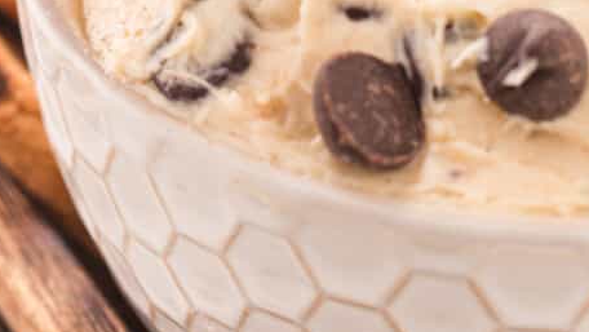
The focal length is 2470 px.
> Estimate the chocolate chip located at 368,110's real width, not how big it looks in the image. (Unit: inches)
I'd say 0.4 in.
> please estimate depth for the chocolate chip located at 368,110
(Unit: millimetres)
255 mm, roughly.
